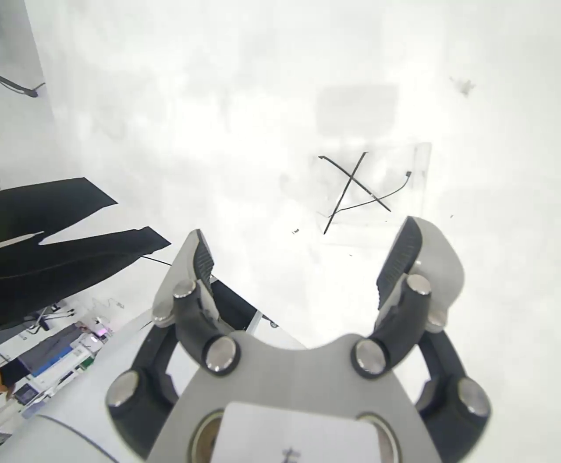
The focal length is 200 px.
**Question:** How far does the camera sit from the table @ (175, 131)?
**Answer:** Roughly 0.260 m.

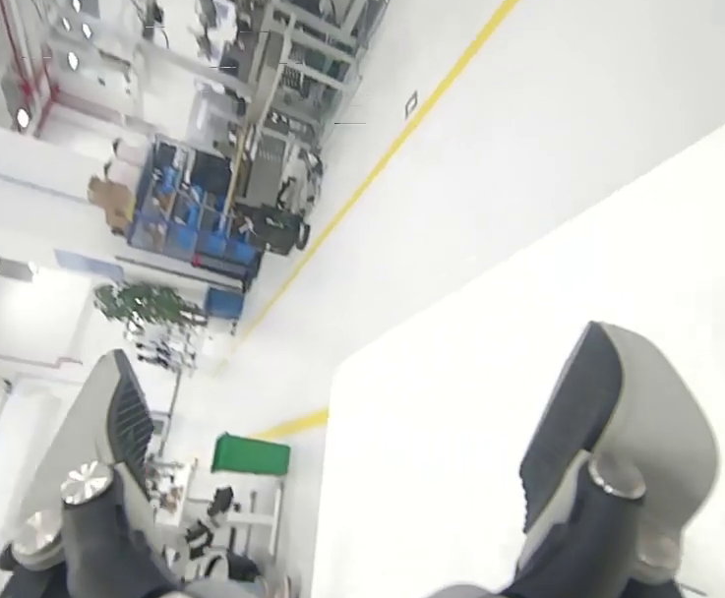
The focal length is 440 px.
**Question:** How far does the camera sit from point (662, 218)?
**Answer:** Roughly 0.324 m.

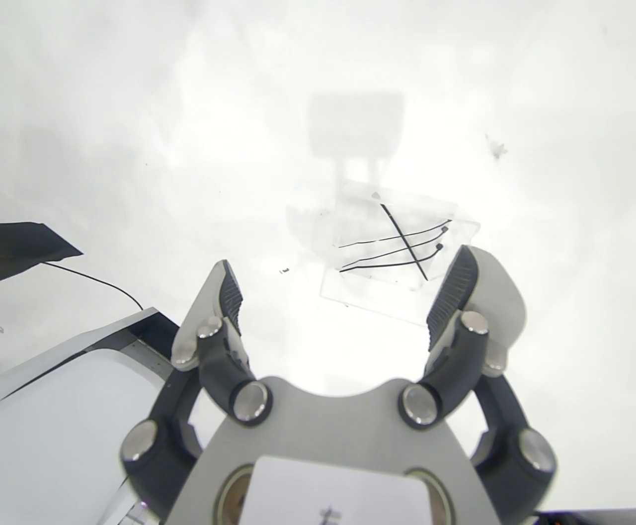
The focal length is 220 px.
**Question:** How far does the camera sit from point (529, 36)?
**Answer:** Roughly 0.126 m.

